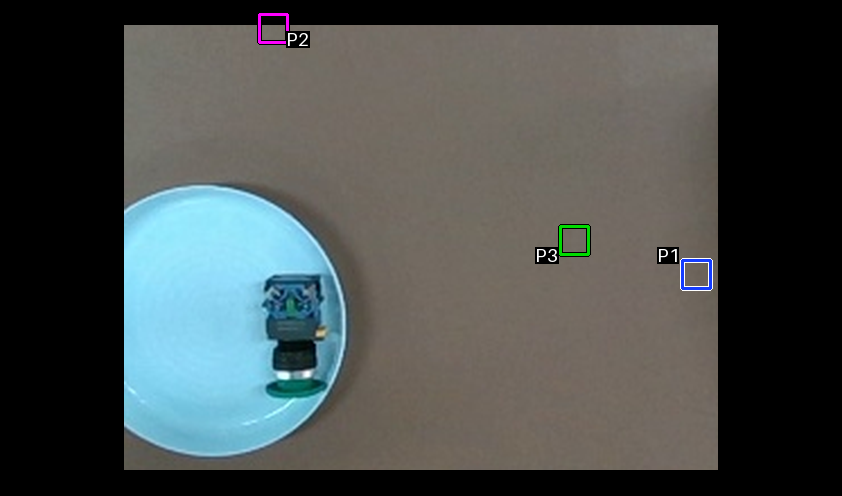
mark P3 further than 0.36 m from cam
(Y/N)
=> Y
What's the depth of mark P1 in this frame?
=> approx. 0.585 m
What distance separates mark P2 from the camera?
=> approx. 0.574 m
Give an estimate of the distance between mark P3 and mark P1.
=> approx. 0.086 m
